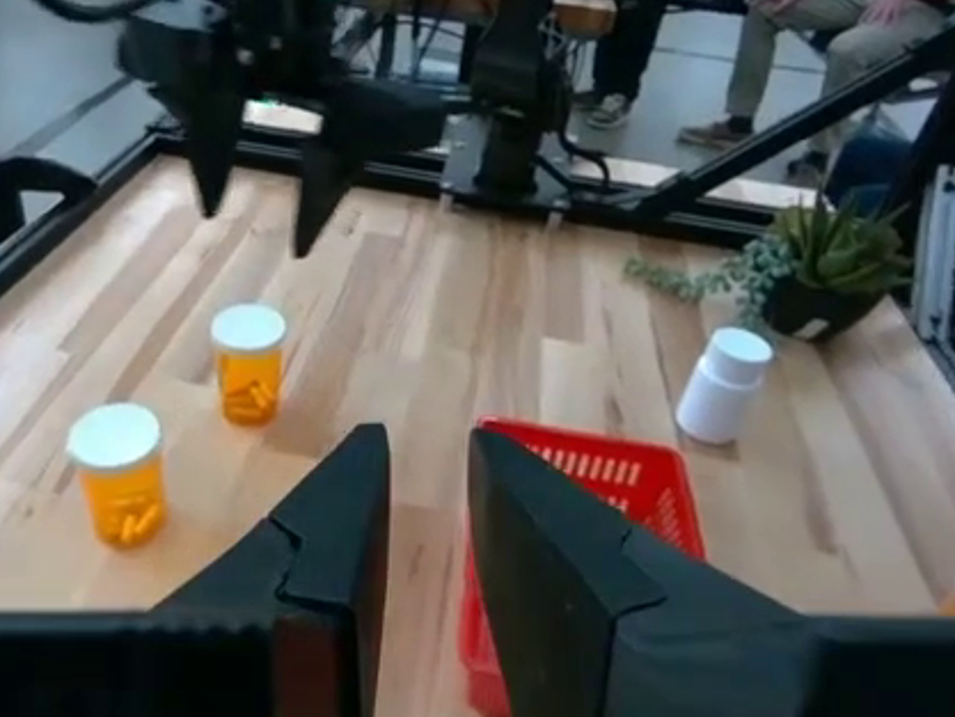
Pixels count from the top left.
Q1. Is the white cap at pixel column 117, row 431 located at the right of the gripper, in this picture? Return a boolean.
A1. False

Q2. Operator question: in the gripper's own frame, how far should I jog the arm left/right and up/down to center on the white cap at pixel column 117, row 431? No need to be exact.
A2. 14cm left and 11cm down

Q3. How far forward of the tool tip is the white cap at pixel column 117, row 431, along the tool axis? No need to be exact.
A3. Approx. 23cm

